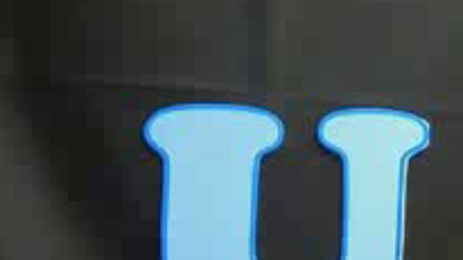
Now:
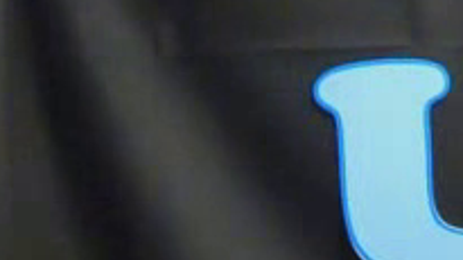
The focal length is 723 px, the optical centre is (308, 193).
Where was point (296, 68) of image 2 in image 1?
[131, 104]
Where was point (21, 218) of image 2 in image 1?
out of view
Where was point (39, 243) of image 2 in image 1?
out of view
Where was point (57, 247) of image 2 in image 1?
out of view
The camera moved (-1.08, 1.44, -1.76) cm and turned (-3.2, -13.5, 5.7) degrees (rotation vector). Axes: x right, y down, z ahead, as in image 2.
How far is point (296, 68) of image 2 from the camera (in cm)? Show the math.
Same point in image 1: (131, 104)
Lens distortion: too large to triangulate
Depth by eye ≈ 85.7 cm
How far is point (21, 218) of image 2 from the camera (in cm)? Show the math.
Same point in image 1: out of view, so can't triangulate
Depth by eye ≈ 94.0 cm
